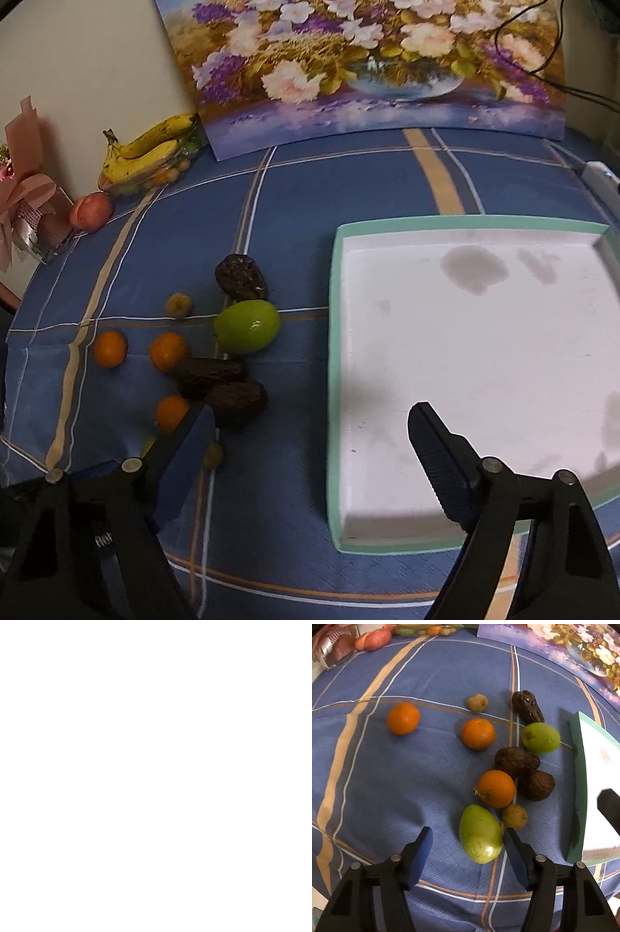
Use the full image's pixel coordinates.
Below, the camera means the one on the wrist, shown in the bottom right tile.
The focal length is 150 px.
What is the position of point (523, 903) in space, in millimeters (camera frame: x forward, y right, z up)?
(124, 74, -158)

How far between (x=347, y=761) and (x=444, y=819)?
0.15m

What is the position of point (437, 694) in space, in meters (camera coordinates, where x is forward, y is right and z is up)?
(0.182, -0.041, 0.120)

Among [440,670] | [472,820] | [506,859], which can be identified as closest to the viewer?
[472,820]

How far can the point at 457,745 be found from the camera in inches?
6.54

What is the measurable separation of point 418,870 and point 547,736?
0.18 metres

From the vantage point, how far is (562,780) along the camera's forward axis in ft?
0.57

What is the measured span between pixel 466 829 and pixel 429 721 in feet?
0.44

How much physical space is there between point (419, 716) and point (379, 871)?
172 millimetres

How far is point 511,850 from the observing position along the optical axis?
8.9 cm

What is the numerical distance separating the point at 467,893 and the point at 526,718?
0.755ft

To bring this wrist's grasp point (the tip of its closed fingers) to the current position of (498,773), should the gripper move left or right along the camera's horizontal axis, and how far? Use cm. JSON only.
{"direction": "right", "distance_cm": 3.0}

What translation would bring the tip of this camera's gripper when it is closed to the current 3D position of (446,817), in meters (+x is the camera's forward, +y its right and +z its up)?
(0.018, -0.021, 0.005)

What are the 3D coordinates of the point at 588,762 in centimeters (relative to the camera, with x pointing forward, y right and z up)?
(18.9, 21.5, 3.3)

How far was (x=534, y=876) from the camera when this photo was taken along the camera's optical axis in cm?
5.6

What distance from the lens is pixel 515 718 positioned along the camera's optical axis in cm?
18.6

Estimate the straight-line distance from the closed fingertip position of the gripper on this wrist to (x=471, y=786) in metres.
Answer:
0.05

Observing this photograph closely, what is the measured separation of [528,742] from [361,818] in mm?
213

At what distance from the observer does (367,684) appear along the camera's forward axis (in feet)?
0.58

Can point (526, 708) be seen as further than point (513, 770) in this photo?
Yes

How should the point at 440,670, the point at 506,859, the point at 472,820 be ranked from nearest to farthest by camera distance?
the point at 472,820, the point at 506,859, the point at 440,670

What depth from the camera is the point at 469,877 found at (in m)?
0.13

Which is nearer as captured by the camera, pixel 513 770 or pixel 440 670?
pixel 513 770

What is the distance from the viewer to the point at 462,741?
0.551ft

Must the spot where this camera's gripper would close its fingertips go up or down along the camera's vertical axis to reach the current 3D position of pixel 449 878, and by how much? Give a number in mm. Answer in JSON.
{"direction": "down", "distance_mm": 61}

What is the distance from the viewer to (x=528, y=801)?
0.526 ft
